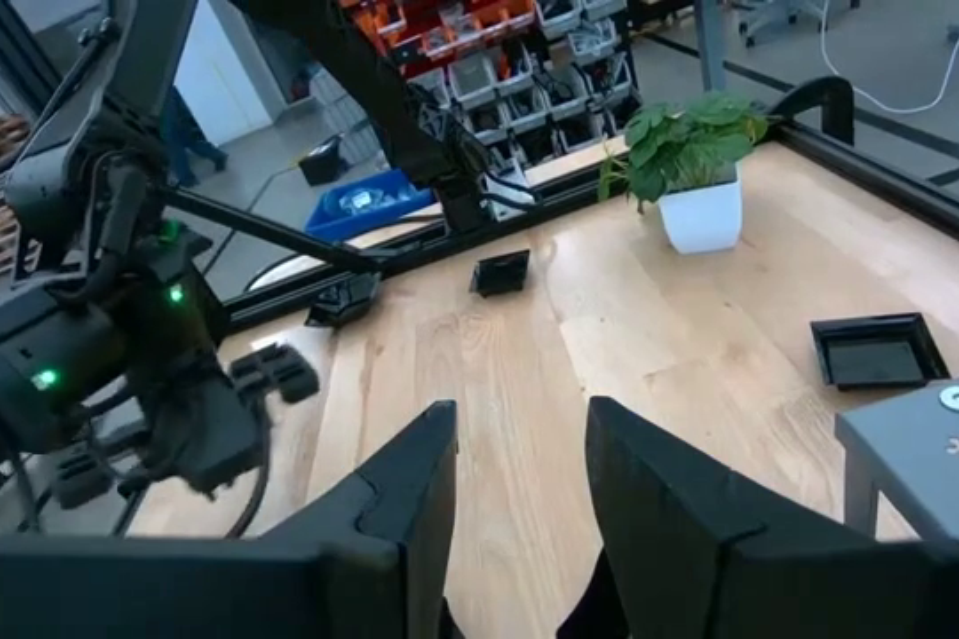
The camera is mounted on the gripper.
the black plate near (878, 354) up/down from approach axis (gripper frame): 93 mm down
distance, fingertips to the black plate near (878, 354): 368 mm
